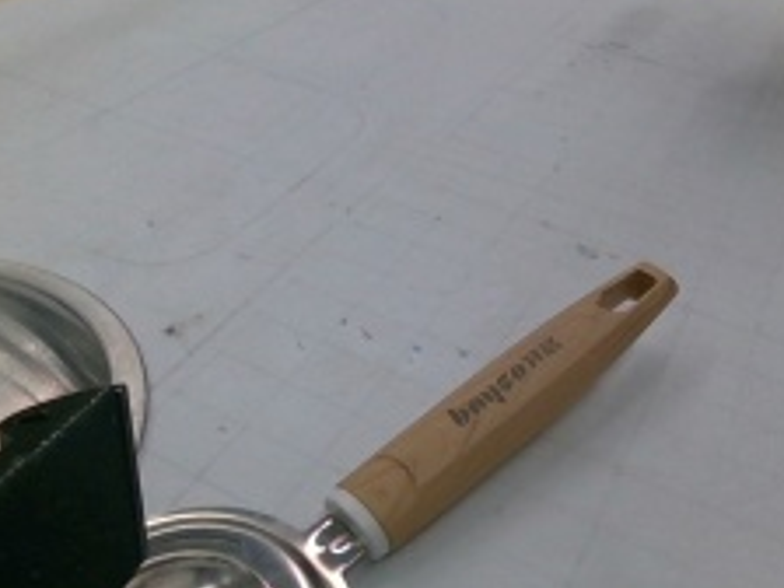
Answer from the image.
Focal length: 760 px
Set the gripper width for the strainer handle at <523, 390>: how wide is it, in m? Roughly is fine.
0.02 meters.
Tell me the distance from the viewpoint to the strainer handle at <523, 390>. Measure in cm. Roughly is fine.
20 centimeters.
